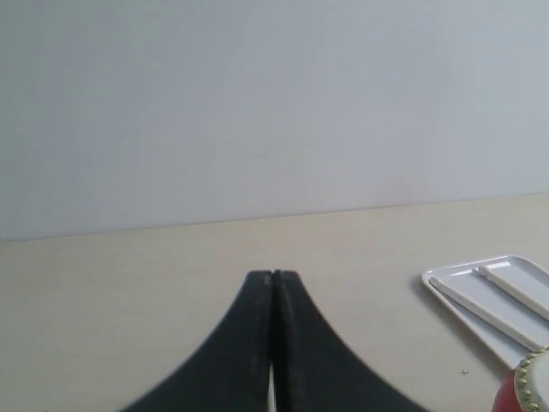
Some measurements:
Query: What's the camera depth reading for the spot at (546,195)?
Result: roughly 90.9 cm
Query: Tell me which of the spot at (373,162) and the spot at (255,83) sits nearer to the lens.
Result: the spot at (255,83)
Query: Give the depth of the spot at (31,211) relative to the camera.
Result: roughly 69.9 cm
